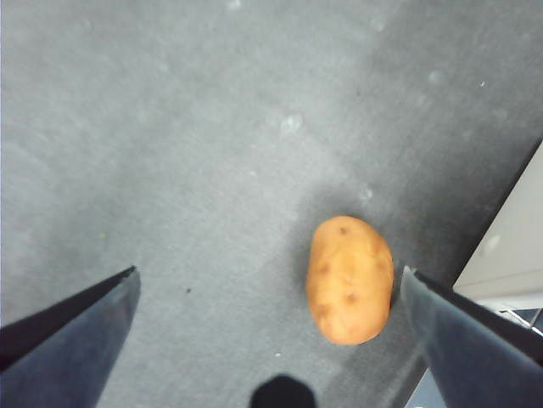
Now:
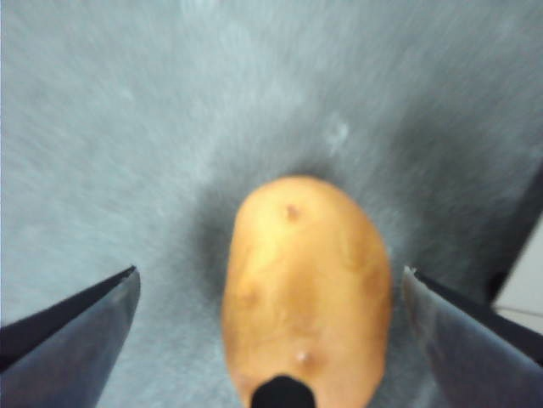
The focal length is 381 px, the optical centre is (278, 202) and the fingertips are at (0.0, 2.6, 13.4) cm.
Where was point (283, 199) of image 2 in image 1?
[338, 224]
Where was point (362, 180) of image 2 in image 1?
[381, 221]
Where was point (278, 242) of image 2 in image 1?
[336, 243]
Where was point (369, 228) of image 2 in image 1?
[381, 239]
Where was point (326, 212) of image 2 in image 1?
[359, 231]
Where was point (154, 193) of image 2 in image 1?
[266, 225]
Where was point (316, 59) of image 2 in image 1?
[354, 155]
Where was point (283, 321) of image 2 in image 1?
[339, 278]
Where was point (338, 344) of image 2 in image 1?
[365, 290]
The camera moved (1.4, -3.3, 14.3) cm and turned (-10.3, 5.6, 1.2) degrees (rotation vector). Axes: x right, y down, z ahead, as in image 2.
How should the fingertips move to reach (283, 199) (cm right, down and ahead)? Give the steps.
In image 1: (338, 224)
Lens distortion: small
With the camera's turn undone = (338, 224) rotated by (10.3, -5.6, -1.2) degrees = (300, 154)
Shift in y = 154 − 199 = -45 px
Pixels from centre = 154 − 202 = -48 px
Depth = (focal length × move down − pixels from centre × move ahead) ÷ shift = (381 × (-3.3) − (-48) × 14.3) ÷ (-45) = (-1257.3 − (-686.4)) ÷ (-45) = -570.9 ÷ (-45) = 12.7 cm
Right of the camera = (x − centre x) × depth ÷ focal length = (283 − 278) × 12.7 ÷ 381 = 0.2 cm
Down from the camera = (y − centre y) × depth ÷ focal length = (199 − 202) × 12.7 ÷ 381 = -0.1 cm
From the fingertips = (right, down, depth) − fingertips = (0.2, -0.1, 12.7) − (0.0, 2.6, 13.4) = (0.2, -2.7, -0.7) cm
If I closed now, would that point be between the fingertips? no
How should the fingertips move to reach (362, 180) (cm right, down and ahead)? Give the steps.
In image 1: (381, 221)
Lens distortion: small
With the camera's turn undone = (381, 221) rotated by (10.3, -5.6, -1.2) degrees = (342, 151)
Shift in y = 151 − 180 = -29 px
Pixels from centre = 151 − 202 = -51 px
Depth = (focal length × move down − pixels from centre × move ahead) ÷ shift = (381 × (-3.3) − (-51) × 14.3) ÷ (-29) = (-1257.3 − (-729.3)) ÷ (-29) = -528 ÷ (-29) = 18.2 cm
Right of the camera = (x − centre x) × depth ÷ focal length = (362 − 278) × 18.2 ÷ 381 = 4.0 cm
Down from the camera = (y − centre y) × depth ÷ focal length = (180 − 202) × 18.2 ÷ 381 = -1.1 cm
From the fingertips = (right, down, depth) − fingertips = (4.0, -1.1, 18.2) − (0.0, 2.6, 13.4) = (4.0, -3.7, 4.8) cm
If I closed now, would that point be between the fingertips? no
